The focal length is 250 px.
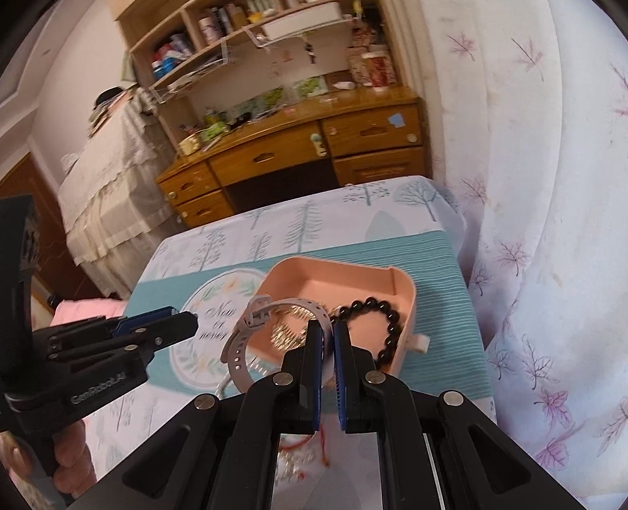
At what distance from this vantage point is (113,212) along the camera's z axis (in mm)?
1097

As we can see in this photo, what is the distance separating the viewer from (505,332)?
31.5 cm

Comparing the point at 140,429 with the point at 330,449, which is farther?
the point at 140,429

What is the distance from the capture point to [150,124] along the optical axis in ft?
3.340

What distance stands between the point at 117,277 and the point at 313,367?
6.904 ft

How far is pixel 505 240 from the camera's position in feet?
1.235

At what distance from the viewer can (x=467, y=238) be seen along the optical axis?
56.7 centimetres

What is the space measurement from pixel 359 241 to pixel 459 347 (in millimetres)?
213

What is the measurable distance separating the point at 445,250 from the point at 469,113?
28.8 centimetres

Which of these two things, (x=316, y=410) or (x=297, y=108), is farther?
(x=297, y=108)

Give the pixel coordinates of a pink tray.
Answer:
(408, 298)

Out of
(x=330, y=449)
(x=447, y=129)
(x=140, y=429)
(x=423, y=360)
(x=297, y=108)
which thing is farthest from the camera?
(x=297, y=108)

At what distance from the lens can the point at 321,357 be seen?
91 mm

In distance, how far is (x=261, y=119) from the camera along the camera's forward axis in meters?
1.053

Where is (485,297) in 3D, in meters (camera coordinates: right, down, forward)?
(0.405, 0.097, 0.490)

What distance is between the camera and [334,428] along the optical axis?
0.675 feet

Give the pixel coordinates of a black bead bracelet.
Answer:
(385, 317)

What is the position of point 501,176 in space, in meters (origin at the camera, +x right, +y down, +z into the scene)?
(0.300, -0.132, 0.309)

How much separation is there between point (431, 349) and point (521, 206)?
0.257 m
